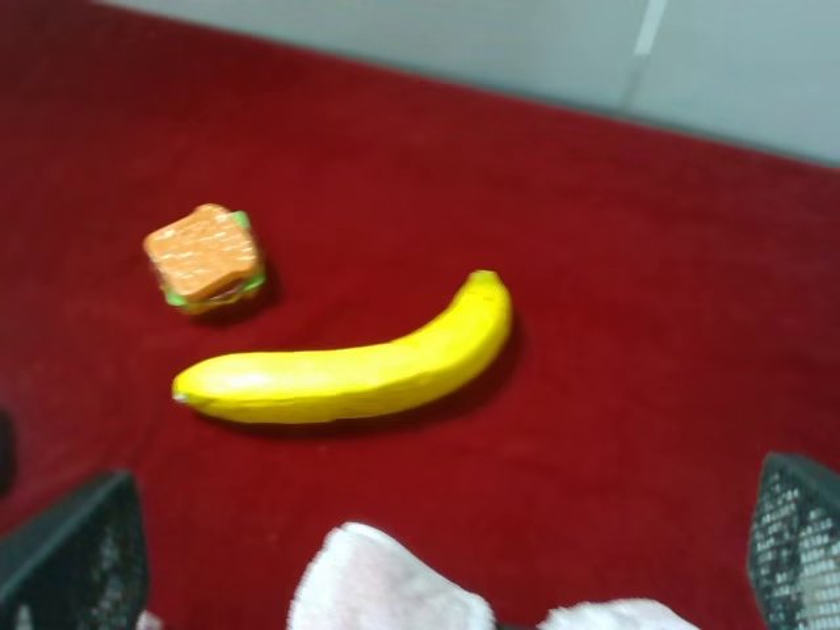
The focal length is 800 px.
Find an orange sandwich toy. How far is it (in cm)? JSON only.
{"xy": [204, 256], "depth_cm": 44.7}
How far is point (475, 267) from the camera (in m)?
0.485
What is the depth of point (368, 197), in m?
0.506
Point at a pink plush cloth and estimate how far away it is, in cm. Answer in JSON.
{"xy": [381, 583], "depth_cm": 31.5}
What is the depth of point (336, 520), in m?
0.406
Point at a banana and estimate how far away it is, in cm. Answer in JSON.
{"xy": [356, 368], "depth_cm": 40.7}
